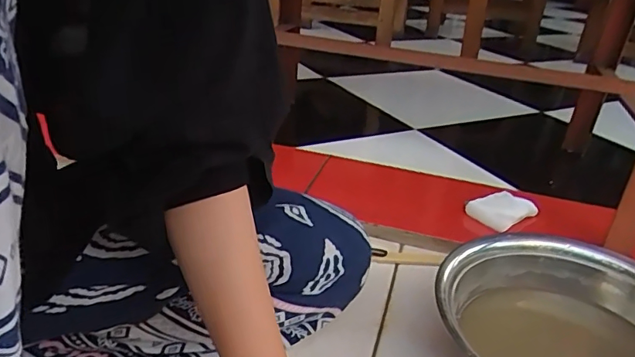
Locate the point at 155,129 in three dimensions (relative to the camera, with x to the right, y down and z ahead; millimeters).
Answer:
(-102, -31, 320)

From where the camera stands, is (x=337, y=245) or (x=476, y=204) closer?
(x=337, y=245)

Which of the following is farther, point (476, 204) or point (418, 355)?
point (476, 204)

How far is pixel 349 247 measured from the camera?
0.507 m

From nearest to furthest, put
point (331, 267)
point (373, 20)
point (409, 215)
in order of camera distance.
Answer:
point (331, 267), point (373, 20), point (409, 215)

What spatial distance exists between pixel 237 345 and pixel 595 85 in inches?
31.87

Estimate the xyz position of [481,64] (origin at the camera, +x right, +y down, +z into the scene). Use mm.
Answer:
(435, -302, 1338)

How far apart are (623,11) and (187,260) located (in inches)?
35.98

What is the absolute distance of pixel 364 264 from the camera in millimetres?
526

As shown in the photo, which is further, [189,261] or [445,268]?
[445,268]

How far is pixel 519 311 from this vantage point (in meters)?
0.617

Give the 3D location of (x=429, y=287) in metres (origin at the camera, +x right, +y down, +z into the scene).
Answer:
(0.139, 0.136, 0.628)

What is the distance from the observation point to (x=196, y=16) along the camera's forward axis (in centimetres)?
31.0

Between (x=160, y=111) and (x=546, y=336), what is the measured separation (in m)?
0.520

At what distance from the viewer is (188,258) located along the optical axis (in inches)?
14.50

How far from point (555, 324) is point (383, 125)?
1069 millimetres

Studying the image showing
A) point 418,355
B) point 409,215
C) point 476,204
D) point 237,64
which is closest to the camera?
point 237,64

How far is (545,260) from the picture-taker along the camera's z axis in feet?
1.926

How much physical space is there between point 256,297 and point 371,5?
1.683 m

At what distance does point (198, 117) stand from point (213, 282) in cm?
11.9

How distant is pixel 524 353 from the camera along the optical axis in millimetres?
607

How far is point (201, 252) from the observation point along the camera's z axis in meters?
0.366

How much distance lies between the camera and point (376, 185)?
186.4 centimetres
